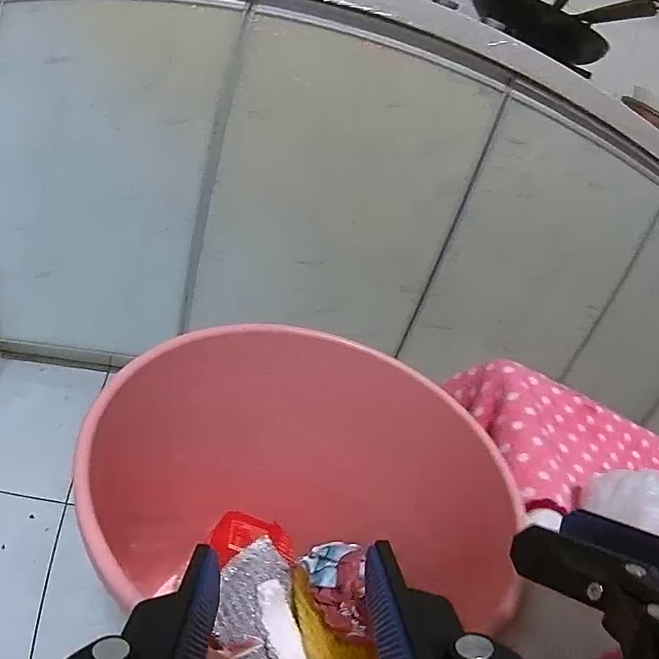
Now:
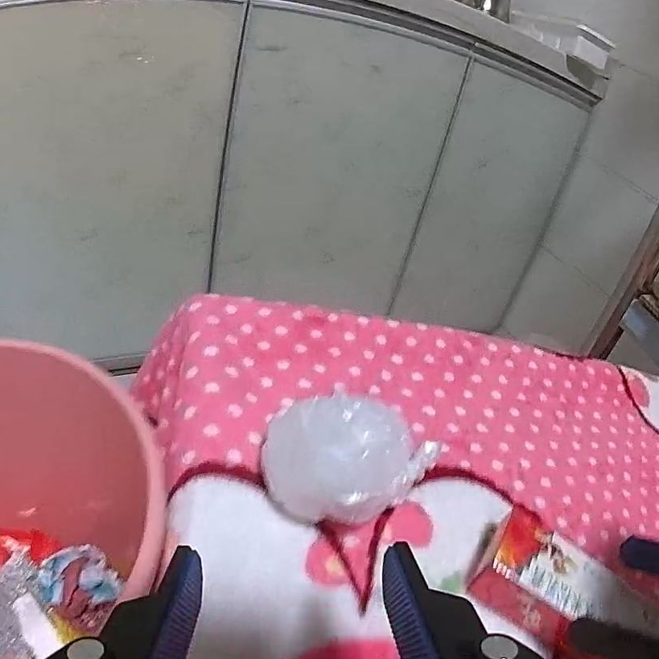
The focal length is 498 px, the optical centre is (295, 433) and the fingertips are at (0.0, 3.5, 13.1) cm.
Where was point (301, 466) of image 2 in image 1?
[630, 517]
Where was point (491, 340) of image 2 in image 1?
out of view
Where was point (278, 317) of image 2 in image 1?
[565, 398]
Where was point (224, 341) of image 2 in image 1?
[536, 406]
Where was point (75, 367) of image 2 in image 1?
[427, 388]
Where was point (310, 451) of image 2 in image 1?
[637, 508]
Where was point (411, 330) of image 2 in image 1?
[645, 434]
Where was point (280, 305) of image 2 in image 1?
[564, 388]
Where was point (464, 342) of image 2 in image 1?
out of view
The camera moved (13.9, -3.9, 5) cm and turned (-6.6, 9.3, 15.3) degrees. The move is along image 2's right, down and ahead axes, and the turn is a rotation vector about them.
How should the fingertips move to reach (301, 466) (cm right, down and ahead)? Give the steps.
In image 1: (630, 517)
Lens distortion: too large to triangulate
Estimated depth ≈ 19.0 cm
Right of the camera = (x - centre x) × depth / focal length = (301 - 295) × 19.0 / 498 = 0.2 cm
Down from the camera = (y - centre y) × depth / focal length = (466 - 433) × 19.0 / 498 = 1.3 cm
Offset = (right, down, depth) - fingertips = (0.2, 1.3, 19.0) - (0.0, 3.5, 13.1) = (0.2, -2.2, 5.9) cm
Between the fingers? no
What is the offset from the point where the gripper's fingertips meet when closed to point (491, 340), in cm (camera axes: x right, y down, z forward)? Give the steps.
In image 1: out of view, so can't triangulate
Estimated depth ≈ 33.3 cm
Right of the camera ≈ 14.0 cm
Down from the camera ≈ -6.7 cm
Offset = (right, down, depth) - fingertips = (14.0, -6.7, 33.3) - (0.0, 3.5, 13.1) = (14.0, -10.2, 20.2) cm
Between the fingers? no
